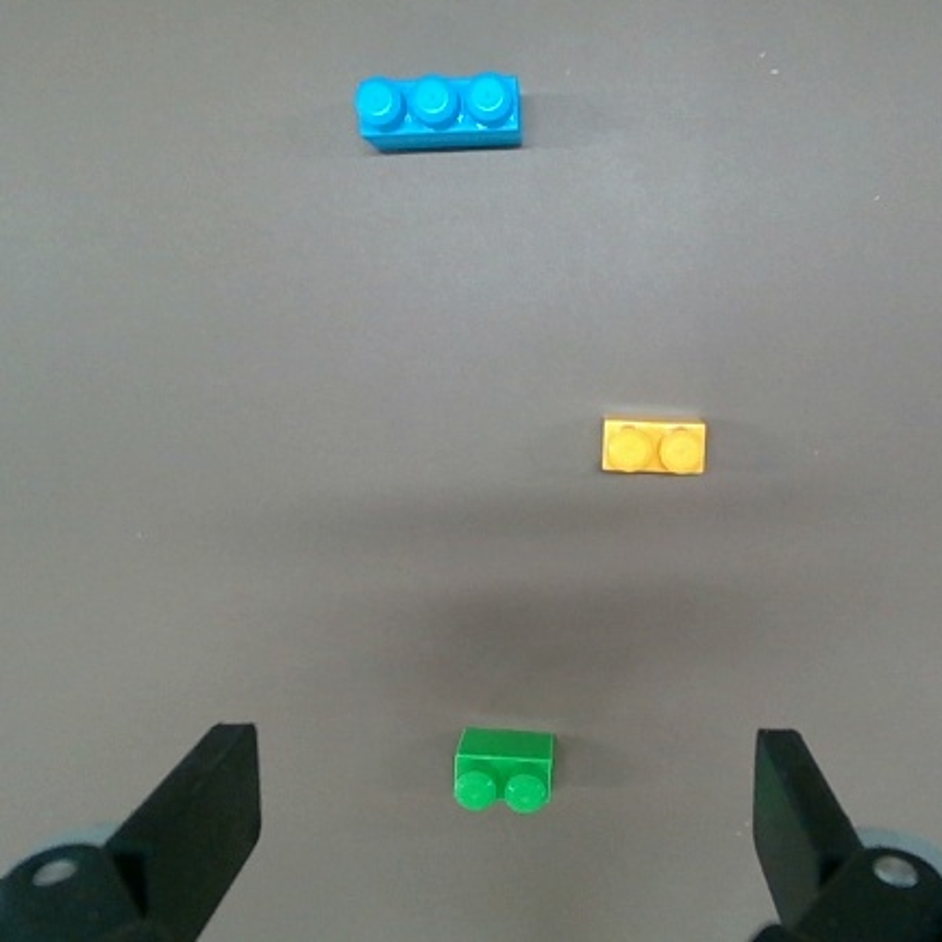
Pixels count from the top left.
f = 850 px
Tracing a straight line with your finger from the yellow block at pixel (636, 447) toward the blue three-stud brick at pixel (423, 114), do you move left or right?
A. left B. right
-> A. left
To move the view from the yellow block at pixel (636, 447) over to the blue three-stud brick at pixel (423, 114), should the camera pan left or right?
A. right B. left
-> B. left
